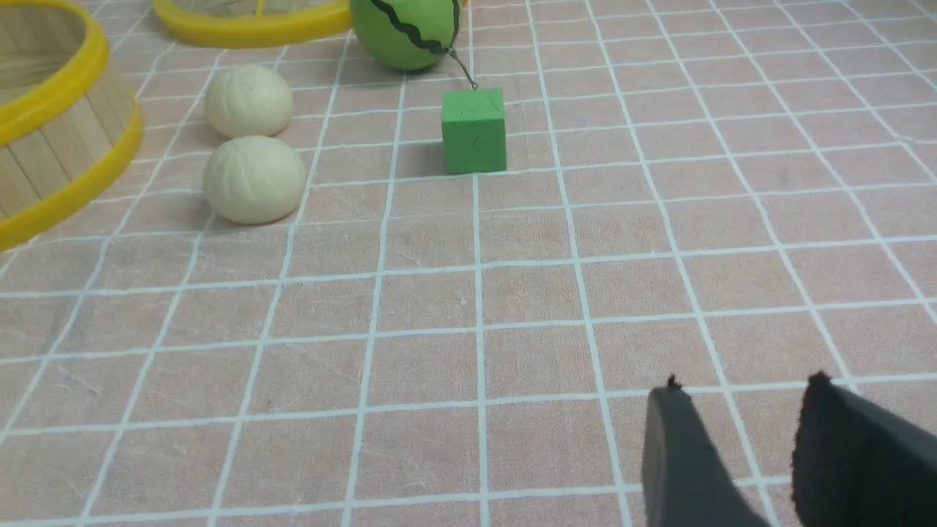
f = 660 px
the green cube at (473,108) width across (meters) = 0.035
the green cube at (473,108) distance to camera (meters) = 0.374
